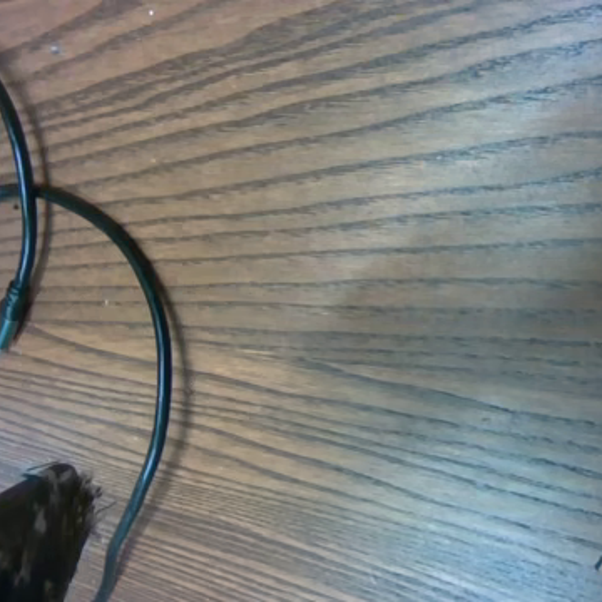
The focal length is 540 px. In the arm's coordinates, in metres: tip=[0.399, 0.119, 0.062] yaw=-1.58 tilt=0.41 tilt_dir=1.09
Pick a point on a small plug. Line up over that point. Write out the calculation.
Small plug: pixel (10, 315)
Where the gripper would land: (452, 366)
Error right in the image ≈ -0.182 m
Error up in the image ≈ -0.005 m (measured in the arm's xy plane; from this camera angle, the point appears above the landing spot)
Image right, in the arm's axes = (cos(yaw), sin(yaw)) = (cos(-1.58), sin(-1.58)) = (-0.009, -1.000)
Image up, in the arm's axes = (-sin(yaw), cos(yaw)) = (1.000, -0.009)
Move = error right × image right + error up × image up = -0.182 × (-0.009, -1.000) + (-0.005) × (1.000, -0.009) = (-0.003, 0.182) m
Goal = tip + move = (0.399, 0.119) + (-0.003, 0.182) = (0.396, 0.301) m
Length of the move = √((-0.003)² + 0.182²) = 0.182 m
Lined up before the move (within 0.02 m)? 0.182 ≥ 0.02, so no
